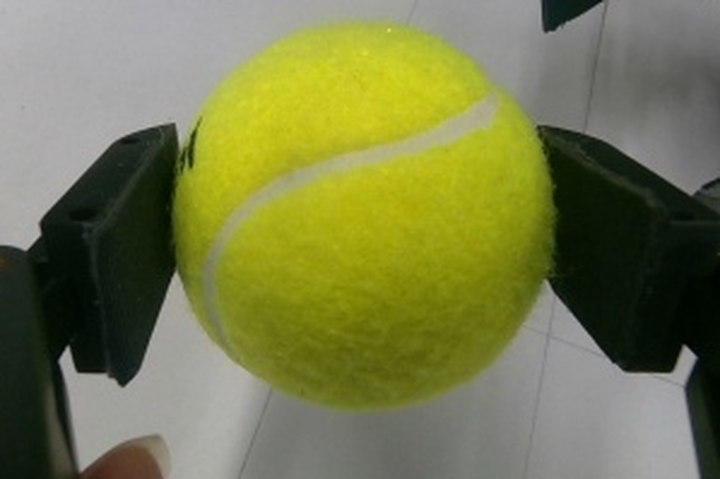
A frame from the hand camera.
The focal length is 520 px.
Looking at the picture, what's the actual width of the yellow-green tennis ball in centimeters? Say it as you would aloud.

Seven centimetres.

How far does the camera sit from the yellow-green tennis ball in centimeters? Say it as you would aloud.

Eight centimetres.

